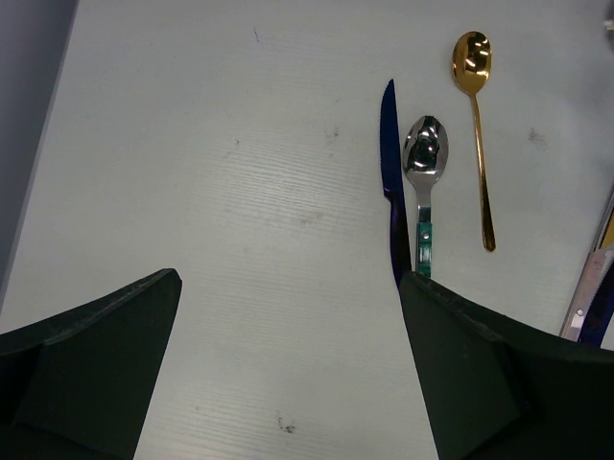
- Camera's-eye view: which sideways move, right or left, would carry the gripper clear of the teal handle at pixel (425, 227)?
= left
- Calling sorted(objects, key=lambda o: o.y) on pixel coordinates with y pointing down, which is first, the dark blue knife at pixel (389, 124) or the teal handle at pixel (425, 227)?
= the dark blue knife
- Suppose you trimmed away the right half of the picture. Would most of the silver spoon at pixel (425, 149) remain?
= no
